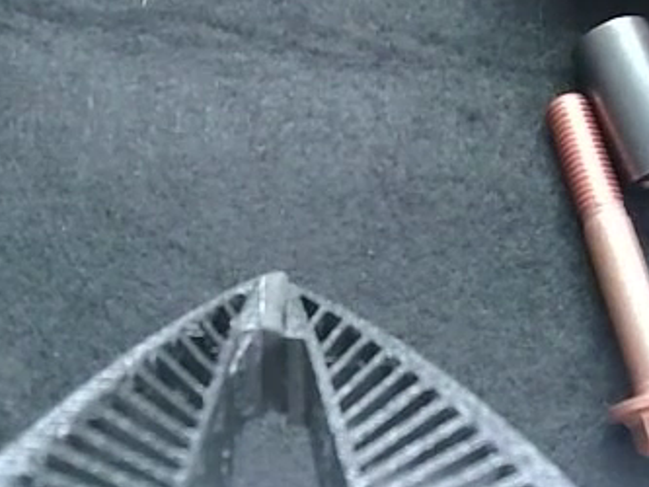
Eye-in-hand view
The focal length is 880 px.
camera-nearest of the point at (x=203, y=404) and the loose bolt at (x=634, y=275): The point at (x=203, y=404)
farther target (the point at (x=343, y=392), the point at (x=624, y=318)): The point at (x=624, y=318)
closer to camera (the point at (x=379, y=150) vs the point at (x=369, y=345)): The point at (x=369, y=345)
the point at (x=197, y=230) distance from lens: 8 inches
